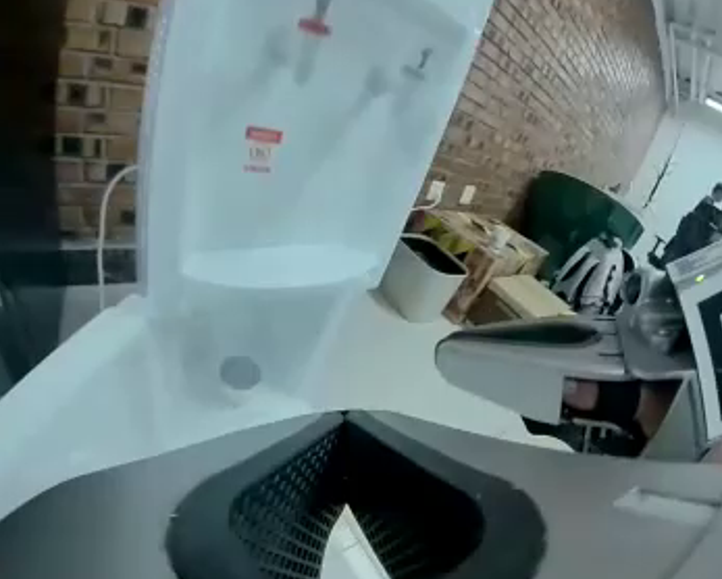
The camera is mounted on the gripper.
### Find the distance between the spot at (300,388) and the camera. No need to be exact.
57 centimetres

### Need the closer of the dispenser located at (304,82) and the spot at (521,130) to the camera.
the dispenser located at (304,82)

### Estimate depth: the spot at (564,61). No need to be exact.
119 centimetres

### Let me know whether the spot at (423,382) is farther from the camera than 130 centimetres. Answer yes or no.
no

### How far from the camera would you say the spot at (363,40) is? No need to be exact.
20 centimetres

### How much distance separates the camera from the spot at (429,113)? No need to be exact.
29 centimetres

